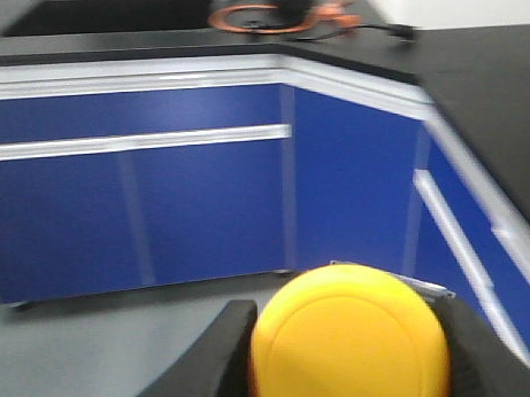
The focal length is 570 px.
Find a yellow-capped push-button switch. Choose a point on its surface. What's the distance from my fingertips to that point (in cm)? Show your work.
Where the fingertips would meet: at (344, 341), depth ~ 12.0 cm
Yellow-capped push-button switch: at (351, 358), depth ~ 10.0 cm
Forward = object depth - fingertip depth = 10.0 - 12.0 = -2.0 cm
Right of the fingertips ~ 0.1 cm
Down from the fingertips ~ -0.2 cm
Straight-line distance = sqrt(forward**2 + right**2 + down**2) = sqrt((-2.0)**2 + 0.1**2 + (-0.2)**2) = 2.0 cm
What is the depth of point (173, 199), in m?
1.477
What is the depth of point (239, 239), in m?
1.585
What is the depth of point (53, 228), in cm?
146.2
